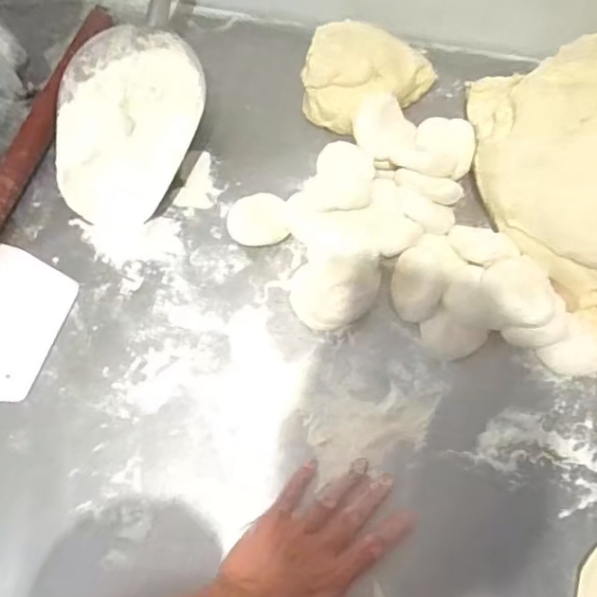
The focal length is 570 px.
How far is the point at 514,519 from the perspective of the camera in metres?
0.464

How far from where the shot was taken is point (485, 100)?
55.8 centimetres

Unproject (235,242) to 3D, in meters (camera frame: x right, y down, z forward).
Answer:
(-0.062, -0.056, 0.559)

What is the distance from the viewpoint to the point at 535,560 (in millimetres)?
452

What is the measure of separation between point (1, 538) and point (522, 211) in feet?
1.719

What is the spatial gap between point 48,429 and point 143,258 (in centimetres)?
17.9

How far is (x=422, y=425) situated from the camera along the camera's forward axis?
19.34 inches

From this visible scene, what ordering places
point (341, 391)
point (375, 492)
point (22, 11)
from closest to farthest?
point (375, 492) → point (341, 391) → point (22, 11)

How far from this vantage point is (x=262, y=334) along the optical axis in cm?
52.6

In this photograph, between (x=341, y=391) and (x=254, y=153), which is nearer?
(x=341, y=391)

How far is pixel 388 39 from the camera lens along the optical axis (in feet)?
1.897

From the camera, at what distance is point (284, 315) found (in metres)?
0.535

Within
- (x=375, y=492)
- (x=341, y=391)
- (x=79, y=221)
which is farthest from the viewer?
(x=79, y=221)

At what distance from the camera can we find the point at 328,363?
20.34 inches

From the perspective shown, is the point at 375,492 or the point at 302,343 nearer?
the point at 375,492

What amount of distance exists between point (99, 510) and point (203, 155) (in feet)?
1.176

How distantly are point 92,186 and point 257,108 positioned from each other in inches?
7.80

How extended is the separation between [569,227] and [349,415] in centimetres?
24.9

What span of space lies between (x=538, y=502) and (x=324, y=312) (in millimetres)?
237

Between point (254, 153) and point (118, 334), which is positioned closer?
point (118, 334)

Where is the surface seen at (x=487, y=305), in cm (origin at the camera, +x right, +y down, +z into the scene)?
(16.2, 0.6, 48.6)

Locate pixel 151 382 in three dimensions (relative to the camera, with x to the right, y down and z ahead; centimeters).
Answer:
(-13.2, 7.5, 50.7)

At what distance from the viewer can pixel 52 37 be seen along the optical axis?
26.72 inches
